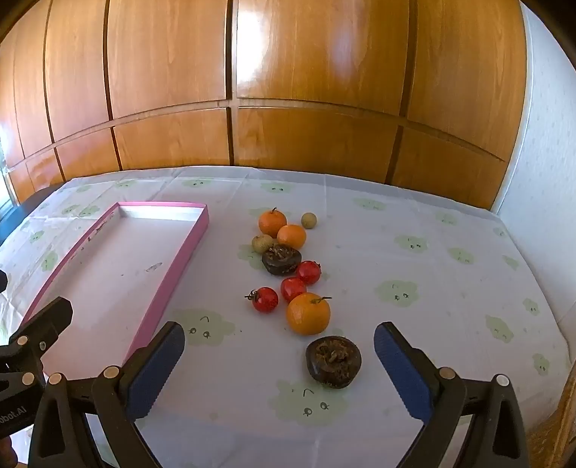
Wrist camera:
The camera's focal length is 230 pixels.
Input: The point at (221,212) or the point at (311,265): which one is nearer the camera?
Output: the point at (311,265)
Input: whether the point at (322,127) is farther from the viewer than the point at (317,421)
Output: yes
Input: Which is closer: the point at (379,110), the point at (259,130)?
Output: the point at (379,110)
Input: Please tell me the depth of the point at (350,193) as seen from the camera. Give it in centimetres.
Output: 43.9 cm
Input: How far apart, point to point, are the point at (311,265) and the point at (322,127), in centimetres?
Output: 33.8 cm
